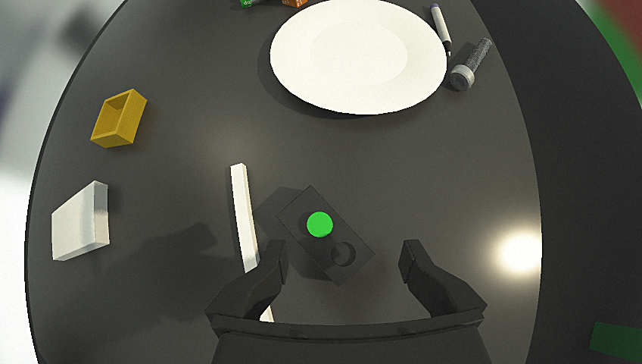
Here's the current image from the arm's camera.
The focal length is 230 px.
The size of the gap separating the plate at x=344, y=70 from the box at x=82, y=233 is 26.0 cm.
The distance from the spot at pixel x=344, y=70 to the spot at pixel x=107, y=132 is 33.8 cm.
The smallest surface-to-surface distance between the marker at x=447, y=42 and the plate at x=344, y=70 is 1.0 cm.
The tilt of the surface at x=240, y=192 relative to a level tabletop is 0°.
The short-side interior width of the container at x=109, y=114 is 5.5 cm.
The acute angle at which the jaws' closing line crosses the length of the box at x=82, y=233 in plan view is 18°.
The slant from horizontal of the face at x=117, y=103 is 90°.
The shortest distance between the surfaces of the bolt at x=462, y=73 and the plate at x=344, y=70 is 0.5 cm.
